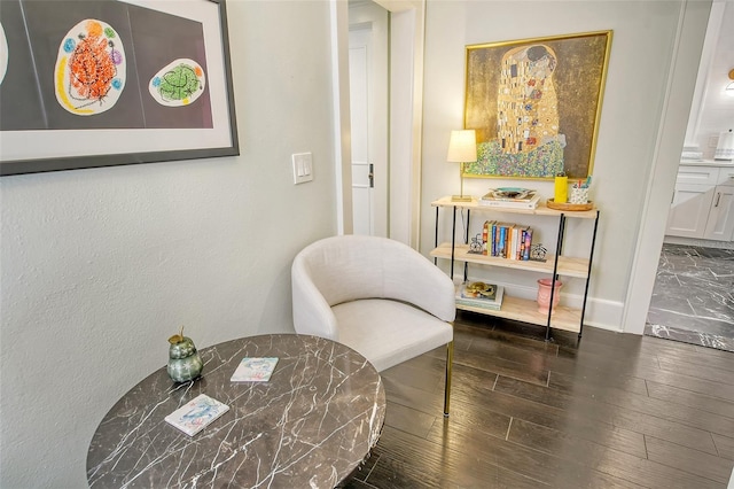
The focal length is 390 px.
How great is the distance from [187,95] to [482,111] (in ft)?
6.81

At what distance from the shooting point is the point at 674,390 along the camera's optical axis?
2.02 metres

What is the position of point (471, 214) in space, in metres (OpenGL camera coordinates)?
(0.79, 0.23, -2.93)

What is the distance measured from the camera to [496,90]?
263cm

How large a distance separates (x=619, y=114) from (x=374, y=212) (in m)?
1.79

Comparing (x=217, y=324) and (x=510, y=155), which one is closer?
(x=217, y=324)

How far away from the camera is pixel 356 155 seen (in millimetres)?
3248

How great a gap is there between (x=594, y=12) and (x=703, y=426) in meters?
2.28

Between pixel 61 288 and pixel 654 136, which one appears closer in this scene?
pixel 61 288

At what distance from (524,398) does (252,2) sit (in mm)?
2140

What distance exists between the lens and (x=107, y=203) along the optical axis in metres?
1.05

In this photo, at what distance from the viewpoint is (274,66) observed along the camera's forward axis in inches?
61.3

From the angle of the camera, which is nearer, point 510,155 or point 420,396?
point 420,396

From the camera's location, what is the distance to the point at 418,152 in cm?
297

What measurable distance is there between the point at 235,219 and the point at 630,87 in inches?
93.7

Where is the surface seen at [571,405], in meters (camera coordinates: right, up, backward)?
(1.01, -0.80, -1.92)

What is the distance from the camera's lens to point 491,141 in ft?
8.95

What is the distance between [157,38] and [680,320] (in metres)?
3.41

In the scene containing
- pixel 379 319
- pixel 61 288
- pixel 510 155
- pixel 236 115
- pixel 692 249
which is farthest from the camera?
pixel 692 249

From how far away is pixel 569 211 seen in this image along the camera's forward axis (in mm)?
2361

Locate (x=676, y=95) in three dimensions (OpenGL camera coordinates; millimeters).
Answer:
(1712, 823, -2150)

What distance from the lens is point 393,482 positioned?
1514 mm

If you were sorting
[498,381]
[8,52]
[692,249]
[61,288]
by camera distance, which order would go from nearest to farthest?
[8,52], [61,288], [498,381], [692,249]
